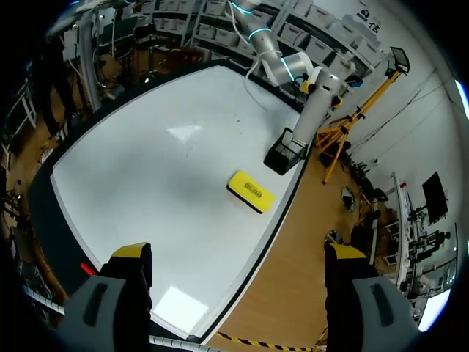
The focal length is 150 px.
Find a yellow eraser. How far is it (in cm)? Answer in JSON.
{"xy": [243, 186], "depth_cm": 34.9}
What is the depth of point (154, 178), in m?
0.312
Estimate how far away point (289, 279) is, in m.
1.050
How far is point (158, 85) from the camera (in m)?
0.447
